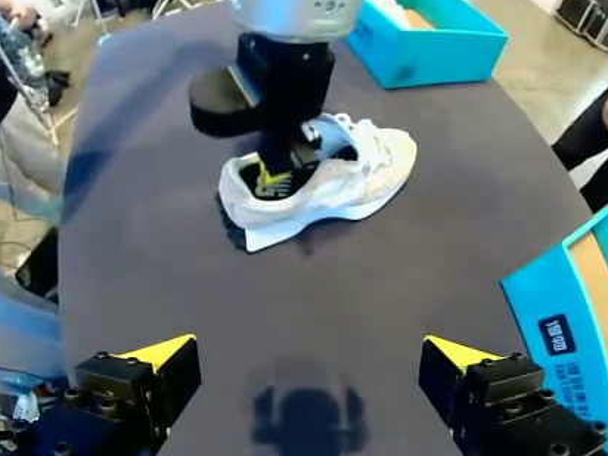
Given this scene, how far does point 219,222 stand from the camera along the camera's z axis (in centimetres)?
42.5

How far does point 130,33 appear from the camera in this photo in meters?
0.694

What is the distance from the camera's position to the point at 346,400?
0.325 m

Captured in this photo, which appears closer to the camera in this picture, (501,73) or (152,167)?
(152,167)

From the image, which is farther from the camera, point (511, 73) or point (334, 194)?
point (511, 73)

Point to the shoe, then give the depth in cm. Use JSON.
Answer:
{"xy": [363, 174], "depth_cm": 37.5}

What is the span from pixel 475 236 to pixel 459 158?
148mm

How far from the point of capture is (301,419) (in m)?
0.314

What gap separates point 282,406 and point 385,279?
20.7 cm

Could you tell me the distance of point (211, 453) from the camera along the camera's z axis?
0.290 meters

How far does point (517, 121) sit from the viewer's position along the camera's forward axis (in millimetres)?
536

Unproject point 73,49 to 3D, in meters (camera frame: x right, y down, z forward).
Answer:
(-2.414, -1.849, 2.146)

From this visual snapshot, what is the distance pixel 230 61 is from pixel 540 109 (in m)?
2.275

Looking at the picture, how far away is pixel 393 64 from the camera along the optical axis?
1.623ft

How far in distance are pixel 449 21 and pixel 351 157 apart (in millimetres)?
602

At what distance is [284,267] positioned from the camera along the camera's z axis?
0.397 metres

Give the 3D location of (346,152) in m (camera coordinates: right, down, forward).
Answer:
(0.051, -0.091, 0.365)

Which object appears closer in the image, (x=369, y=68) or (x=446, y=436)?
(x=446, y=436)
